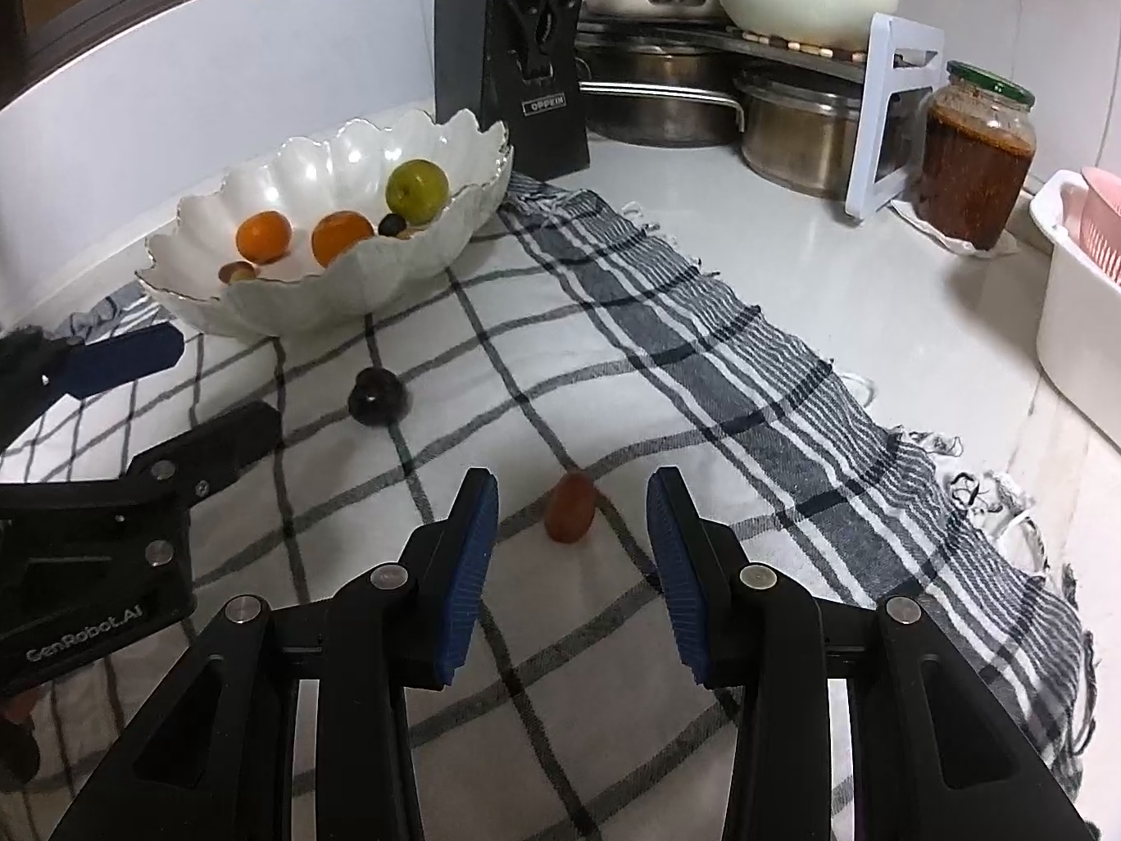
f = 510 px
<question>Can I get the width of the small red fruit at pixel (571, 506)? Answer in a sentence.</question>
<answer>Measured across, the small red fruit at pixel (571, 506) comes to 0.7 inches.</answer>
